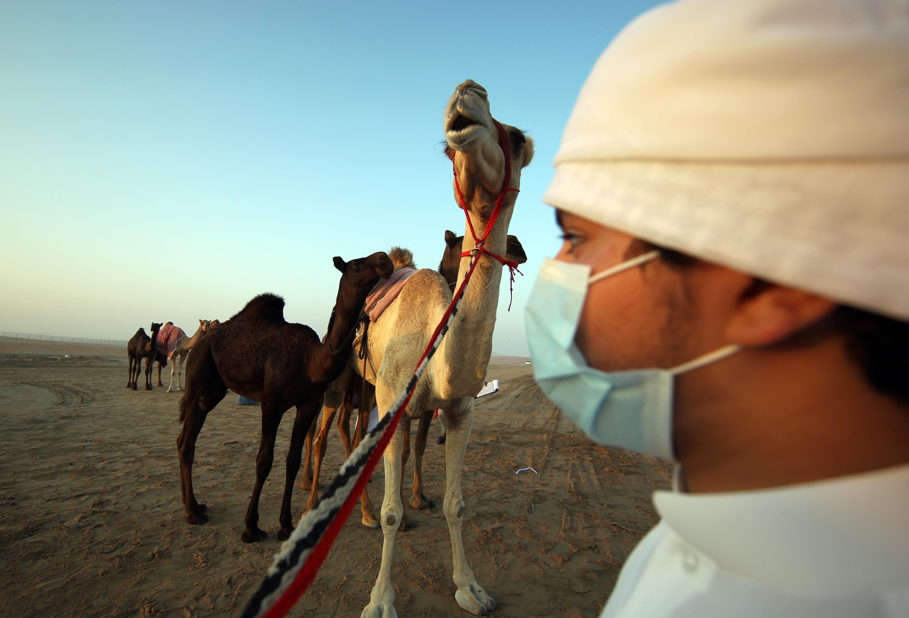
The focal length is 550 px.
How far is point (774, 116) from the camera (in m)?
0.910
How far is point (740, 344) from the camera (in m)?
0.919
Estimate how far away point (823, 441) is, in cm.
88.8
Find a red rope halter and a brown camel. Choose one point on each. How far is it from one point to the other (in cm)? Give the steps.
Red rope halter: pixel (493, 214), depth ≈ 234.0 cm
Brown camel: pixel (270, 380), depth ≈ 339.2 cm
Offset in the image plane ≈ 156.3 cm
Depth offset = 339.2 - 234.0 = 105.2 cm
Distance = √(offset in the image plane² + depth offset²) = √(156.3² + 105.2²) = 188.4 cm
